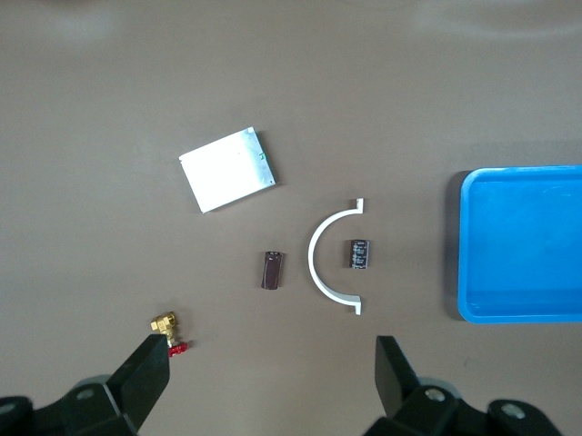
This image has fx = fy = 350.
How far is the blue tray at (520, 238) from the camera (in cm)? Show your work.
Real span ~ 26.2 cm
Edges: (520, 167), (520, 322)
Span in pixels = 322 - 167 = 155 px
Distance from the camera = focal length * real span / span in pixels = 350 * 26.2 / 155 = 59.2 cm
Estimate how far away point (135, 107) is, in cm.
59.6
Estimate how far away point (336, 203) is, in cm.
60.9
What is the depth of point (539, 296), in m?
0.617
